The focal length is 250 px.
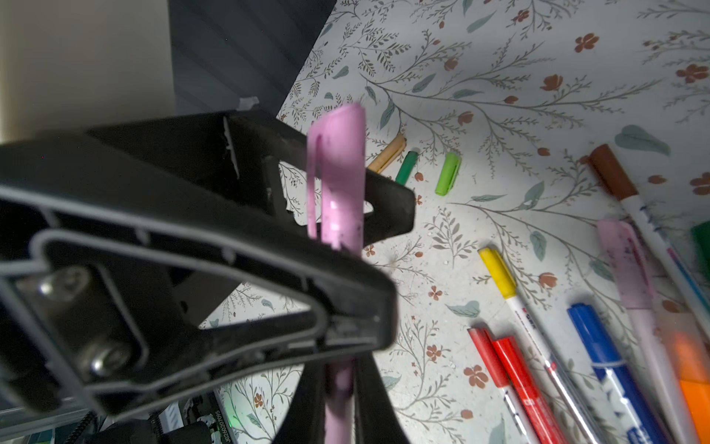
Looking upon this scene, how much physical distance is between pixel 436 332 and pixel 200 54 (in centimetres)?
50.8

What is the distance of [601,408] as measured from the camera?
16.6 cm

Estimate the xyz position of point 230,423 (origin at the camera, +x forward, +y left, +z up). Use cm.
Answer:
(34.5, 15.4, -26.9)

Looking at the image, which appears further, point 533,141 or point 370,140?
point 370,140

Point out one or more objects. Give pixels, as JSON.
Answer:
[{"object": "pink pen", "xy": [339, 403]}]

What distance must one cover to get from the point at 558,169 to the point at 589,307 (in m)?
0.106

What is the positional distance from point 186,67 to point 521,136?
1.582 feet

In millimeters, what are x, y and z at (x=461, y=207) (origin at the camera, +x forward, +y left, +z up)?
(248, -119, 9)

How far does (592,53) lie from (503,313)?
0.228 m

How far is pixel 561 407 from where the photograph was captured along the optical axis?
176mm

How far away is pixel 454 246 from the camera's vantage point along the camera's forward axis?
242 mm

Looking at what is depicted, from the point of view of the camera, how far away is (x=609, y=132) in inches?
7.85

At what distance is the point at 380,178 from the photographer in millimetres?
88

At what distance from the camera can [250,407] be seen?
0.333m

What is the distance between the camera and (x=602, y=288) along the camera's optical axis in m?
0.180

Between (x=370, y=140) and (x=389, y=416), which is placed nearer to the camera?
(x=389, y=416)

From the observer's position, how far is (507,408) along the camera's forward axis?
19.2cm
